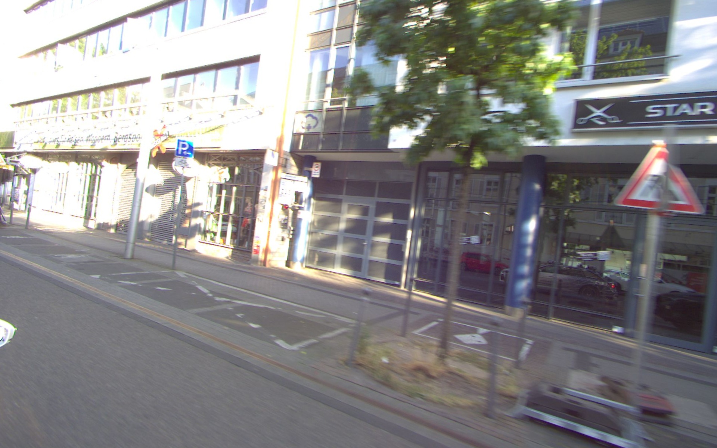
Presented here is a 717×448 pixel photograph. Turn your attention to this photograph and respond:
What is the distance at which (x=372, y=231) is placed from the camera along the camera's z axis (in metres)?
11.4

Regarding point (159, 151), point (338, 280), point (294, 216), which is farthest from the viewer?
point (159, 151)

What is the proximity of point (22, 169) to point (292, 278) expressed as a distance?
81.7 feet

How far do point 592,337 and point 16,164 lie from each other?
97.1 ft

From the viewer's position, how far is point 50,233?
45.2 feet

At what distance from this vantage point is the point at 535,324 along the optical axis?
25.8 ft

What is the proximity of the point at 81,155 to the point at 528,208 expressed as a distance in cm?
2211

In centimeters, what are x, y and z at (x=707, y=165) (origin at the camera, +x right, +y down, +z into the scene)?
(693, -130, 734)

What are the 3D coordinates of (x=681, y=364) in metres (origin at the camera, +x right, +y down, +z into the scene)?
(5.34, 2.08, 6.13)

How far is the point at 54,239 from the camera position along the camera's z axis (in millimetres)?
12511

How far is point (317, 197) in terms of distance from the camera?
12571 mm

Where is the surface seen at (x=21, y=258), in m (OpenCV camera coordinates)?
(-8.00, 0.55, 8.71)

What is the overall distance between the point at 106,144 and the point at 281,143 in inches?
419

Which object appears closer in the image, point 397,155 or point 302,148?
point 397,155

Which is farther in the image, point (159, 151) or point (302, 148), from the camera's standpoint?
point (159, 151)

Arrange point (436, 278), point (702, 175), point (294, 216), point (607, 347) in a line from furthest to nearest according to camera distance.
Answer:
point (294, 216)
point (436, 278)
point (702, 175)
point (607, 347)

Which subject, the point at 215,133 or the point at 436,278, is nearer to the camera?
the point at 436,278

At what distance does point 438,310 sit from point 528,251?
242 cm

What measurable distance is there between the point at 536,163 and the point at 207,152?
11.1m

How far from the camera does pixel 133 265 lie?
9.32 metres

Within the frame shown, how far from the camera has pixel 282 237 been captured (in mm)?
11920

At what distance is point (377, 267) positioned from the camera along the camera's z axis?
1119cm

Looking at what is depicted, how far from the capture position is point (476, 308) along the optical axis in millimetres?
8851
